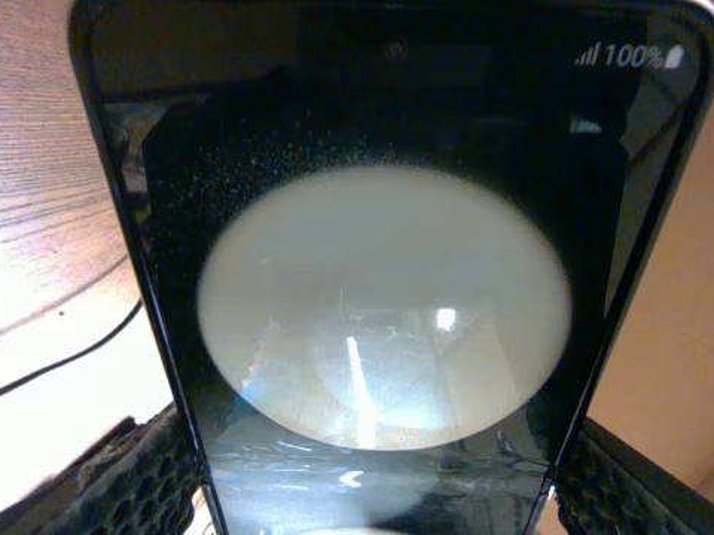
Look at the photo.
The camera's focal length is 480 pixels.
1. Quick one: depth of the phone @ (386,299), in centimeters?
about 7.1 centimeters
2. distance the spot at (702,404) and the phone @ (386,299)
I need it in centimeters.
about 82.3 centimeters
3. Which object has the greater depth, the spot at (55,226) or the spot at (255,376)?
the spot at (55,226)
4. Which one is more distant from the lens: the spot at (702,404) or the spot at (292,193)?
the spot at (702,404)
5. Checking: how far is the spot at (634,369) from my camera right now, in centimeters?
about 70.0 centimeters
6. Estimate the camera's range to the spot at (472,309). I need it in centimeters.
about 7.1 centimeters
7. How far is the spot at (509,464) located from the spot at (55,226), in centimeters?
about 29.4 centimeters
